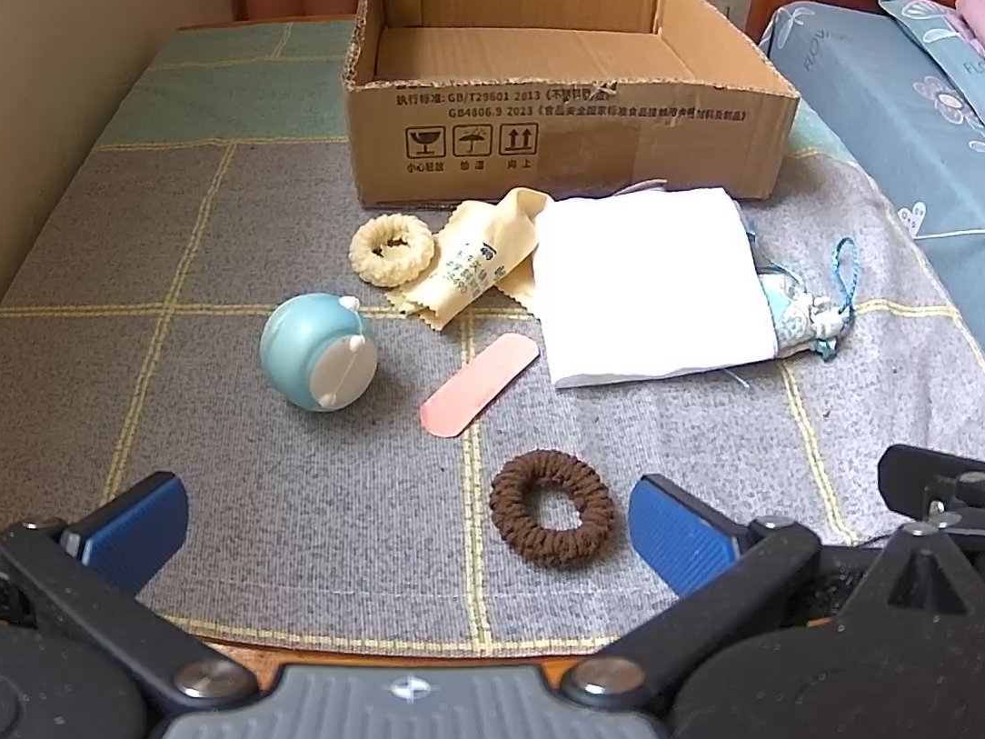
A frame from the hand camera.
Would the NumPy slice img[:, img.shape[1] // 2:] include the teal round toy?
no
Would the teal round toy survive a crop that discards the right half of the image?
yes
